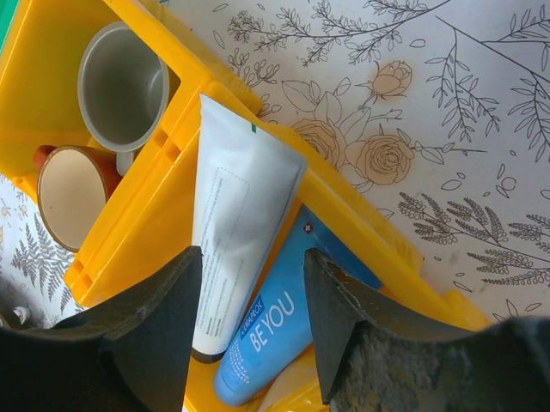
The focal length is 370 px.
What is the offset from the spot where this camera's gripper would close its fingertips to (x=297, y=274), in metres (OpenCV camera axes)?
(0.019, 0.009, 0.009)

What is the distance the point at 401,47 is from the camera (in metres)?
0.187

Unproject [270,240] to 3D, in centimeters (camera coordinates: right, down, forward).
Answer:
(-0.2, 1.4, 14.7)

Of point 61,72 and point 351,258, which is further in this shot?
point 61,72

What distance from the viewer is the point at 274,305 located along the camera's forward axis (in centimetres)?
16.7

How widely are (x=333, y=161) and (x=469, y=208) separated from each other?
7.0 cm

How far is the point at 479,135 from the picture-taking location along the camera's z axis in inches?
6.99

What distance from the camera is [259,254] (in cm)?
15.3

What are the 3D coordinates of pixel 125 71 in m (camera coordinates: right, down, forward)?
(-0.088, -0.079, 0.213)

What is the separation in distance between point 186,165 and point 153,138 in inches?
0.78

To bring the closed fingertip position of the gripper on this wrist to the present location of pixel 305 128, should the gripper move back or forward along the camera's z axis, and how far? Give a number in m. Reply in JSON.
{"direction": "forward", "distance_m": 0.063}

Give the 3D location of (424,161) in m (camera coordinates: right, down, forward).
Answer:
(0.074, -0.022, 0.189)

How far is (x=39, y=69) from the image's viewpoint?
0.206 meters

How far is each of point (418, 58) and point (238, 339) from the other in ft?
0.555

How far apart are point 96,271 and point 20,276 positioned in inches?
9.12

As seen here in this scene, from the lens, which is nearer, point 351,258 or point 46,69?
point 351,258

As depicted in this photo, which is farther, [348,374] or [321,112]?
[321,112]

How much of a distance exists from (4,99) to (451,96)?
241mm

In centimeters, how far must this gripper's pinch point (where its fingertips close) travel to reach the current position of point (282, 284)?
2.4

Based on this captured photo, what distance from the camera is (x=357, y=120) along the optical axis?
200 mm

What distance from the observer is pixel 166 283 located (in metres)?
0.100

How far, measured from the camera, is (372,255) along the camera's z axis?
0.128 m

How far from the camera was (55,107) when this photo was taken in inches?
9.12

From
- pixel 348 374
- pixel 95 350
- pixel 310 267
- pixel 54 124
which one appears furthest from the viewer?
pixel 54 124

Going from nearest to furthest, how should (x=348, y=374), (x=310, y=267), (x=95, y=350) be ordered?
1. (x=95, y=350)
2. (x=348, y=374)
3. (x=310, y=267)

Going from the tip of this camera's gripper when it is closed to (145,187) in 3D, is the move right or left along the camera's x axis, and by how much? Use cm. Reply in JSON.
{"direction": "left", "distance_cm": 4.9}

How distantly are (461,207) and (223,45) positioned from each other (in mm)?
163
